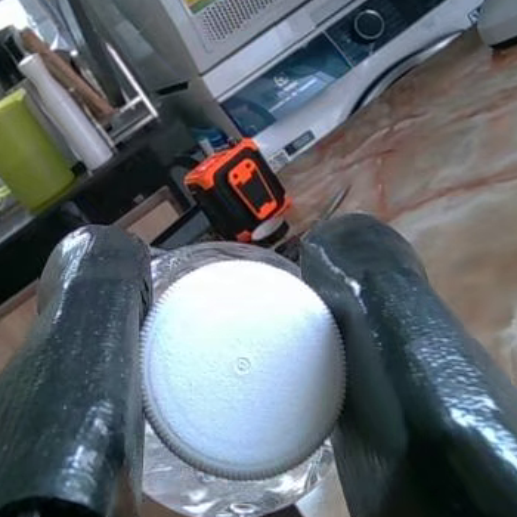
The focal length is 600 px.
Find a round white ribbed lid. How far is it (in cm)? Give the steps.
Location: (241, 341)
Edges: (243, 260), (243, 477)
Apparent size = 477 - 260 = 217 px
Physical size: about 2.9 cm
Depth = focal length * physical size / apparent size = 600 * 2.9 / 217 = 8.0 cm
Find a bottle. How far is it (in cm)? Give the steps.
Location: (59, 108)
Edges: (21, 61), (104, 163)
Apparent size = sqrt((104 - 21)^2 + (163 - 61)^2) = 132 px
Physical size: about 22.2 cm
Depth = focal length * physical size / apparent size = 600 * 22.2 / 132 = 100.9 cm
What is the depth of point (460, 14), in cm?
100.6
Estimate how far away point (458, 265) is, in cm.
38.5
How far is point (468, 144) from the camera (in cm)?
53.2
